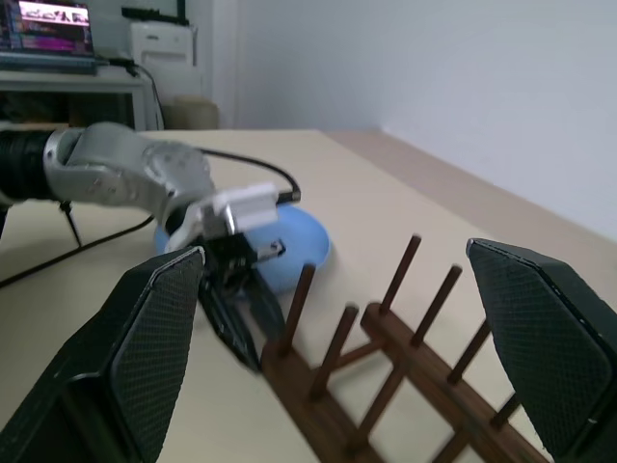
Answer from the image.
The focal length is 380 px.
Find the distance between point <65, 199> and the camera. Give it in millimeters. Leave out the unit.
309
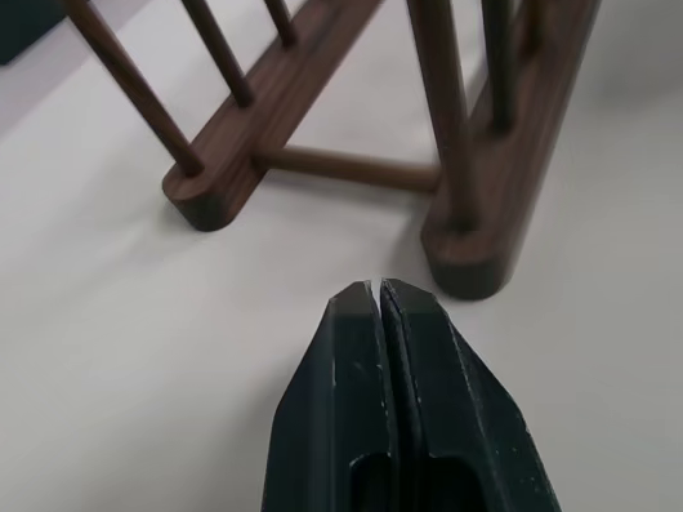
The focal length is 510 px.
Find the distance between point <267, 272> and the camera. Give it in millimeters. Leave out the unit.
177
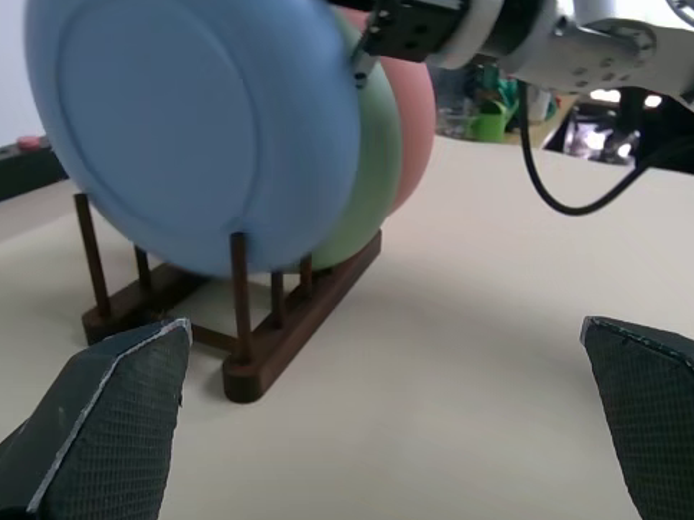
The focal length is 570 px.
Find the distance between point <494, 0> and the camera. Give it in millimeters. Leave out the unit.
236
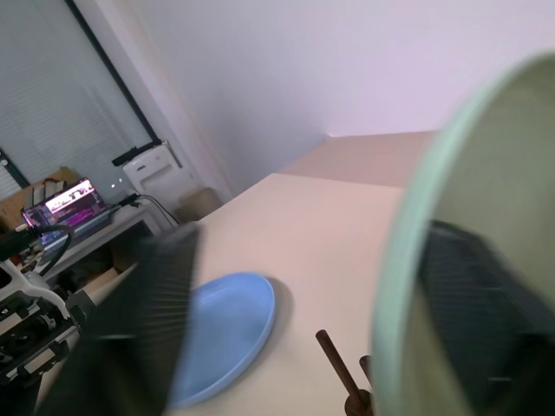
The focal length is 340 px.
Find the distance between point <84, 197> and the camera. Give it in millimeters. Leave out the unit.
1555
